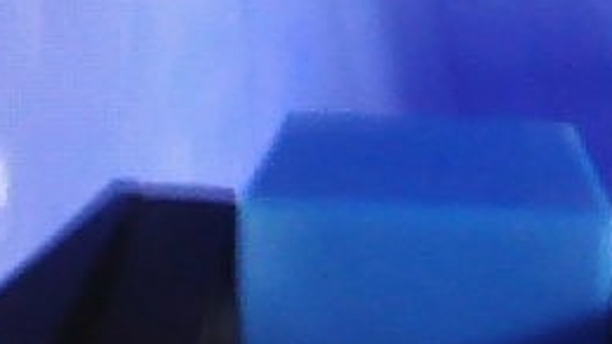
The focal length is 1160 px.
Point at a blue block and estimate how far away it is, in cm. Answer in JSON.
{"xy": [429, 258], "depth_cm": 9.9}
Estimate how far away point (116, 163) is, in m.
0.339
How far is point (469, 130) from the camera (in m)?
0.121
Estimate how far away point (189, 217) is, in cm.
10.4
